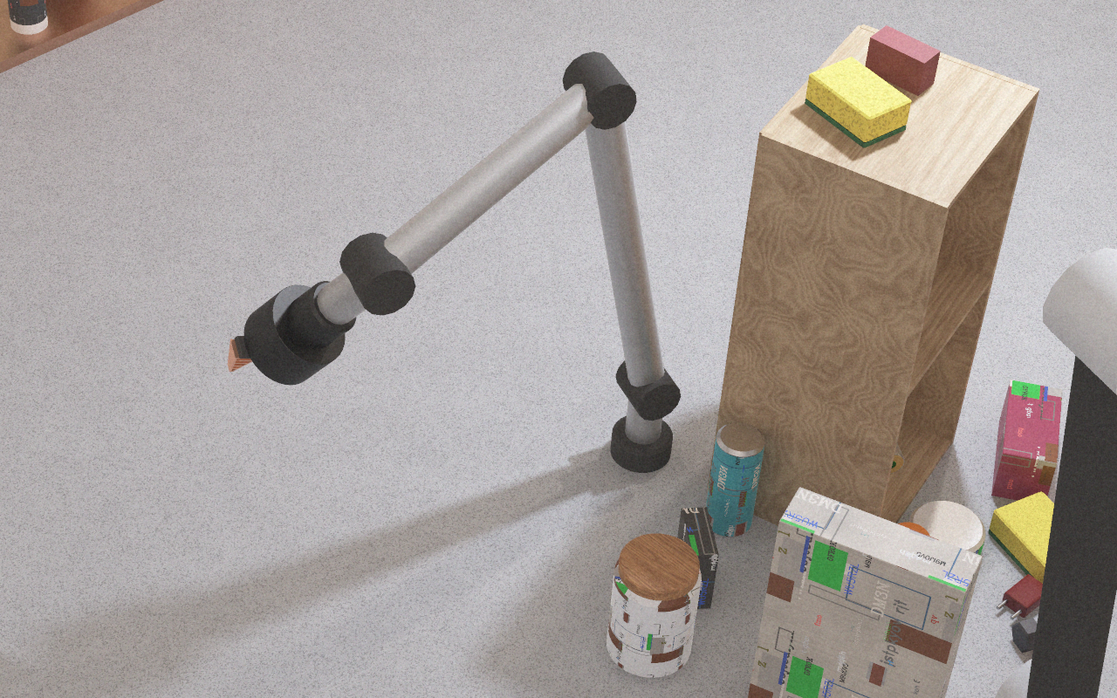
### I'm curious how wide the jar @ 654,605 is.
9 cm

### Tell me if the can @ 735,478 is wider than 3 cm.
Yes

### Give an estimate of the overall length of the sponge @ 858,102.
10 cm

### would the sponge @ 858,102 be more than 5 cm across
Yes

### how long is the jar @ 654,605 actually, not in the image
15 cm

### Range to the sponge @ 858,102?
221 cm

